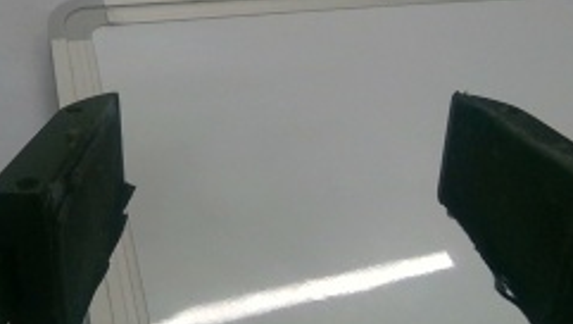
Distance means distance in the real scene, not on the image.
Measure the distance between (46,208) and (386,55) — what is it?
0.21m

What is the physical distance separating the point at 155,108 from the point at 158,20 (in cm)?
4.8

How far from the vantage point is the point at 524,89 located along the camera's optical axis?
0.875 ft

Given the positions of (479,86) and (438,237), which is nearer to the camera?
(438,237)

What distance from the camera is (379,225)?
0.664ft

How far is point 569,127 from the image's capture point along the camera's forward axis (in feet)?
0.85

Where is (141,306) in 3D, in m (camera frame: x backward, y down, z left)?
(-0.160, 0.044, 0.045)

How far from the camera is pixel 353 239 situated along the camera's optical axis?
196mm

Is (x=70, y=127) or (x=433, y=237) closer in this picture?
(x=70, y=127)

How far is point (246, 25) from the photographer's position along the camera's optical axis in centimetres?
24.1

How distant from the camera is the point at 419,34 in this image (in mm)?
270

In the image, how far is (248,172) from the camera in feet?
0.65

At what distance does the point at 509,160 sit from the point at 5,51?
0.650 feet

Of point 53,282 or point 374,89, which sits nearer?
point 53,282

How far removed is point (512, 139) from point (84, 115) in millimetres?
72

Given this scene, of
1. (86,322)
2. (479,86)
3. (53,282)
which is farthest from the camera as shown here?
(479,86)

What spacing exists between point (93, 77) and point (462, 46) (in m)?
0.18

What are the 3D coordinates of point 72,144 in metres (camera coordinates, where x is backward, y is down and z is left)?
(-0.076, -0.003, 0.033)

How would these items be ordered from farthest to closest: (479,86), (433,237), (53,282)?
(479,86) → (433,237) → (53,282)

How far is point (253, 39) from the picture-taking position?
0.779ft

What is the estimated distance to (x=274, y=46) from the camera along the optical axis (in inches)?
9.40

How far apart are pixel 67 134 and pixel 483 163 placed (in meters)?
0.07

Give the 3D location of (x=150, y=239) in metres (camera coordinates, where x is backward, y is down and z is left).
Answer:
(-0.174, 0.026, 0.046)
